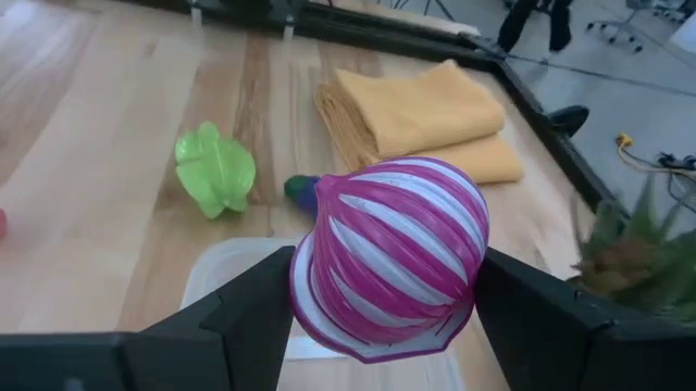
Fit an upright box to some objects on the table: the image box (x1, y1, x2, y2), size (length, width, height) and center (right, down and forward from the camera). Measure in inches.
1. green toy lettuce: [175, 122, 256, 219], [2.3, 1.7, 1.7], [-3.6, -0.4, 9.4] in

